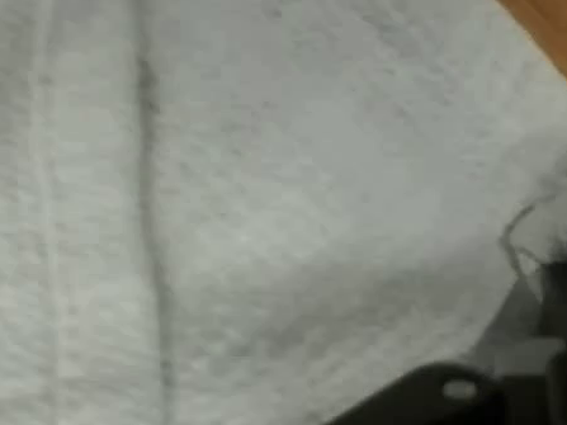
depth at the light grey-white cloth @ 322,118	6.3 inches
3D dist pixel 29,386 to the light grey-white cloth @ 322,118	2.6 inches
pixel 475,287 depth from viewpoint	6.6 inches
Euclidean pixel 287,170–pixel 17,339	2.1 inches
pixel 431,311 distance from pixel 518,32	2.1 inches
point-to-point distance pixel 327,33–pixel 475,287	2.1 inches
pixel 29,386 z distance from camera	6.5 inches
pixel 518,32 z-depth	6.4 inches
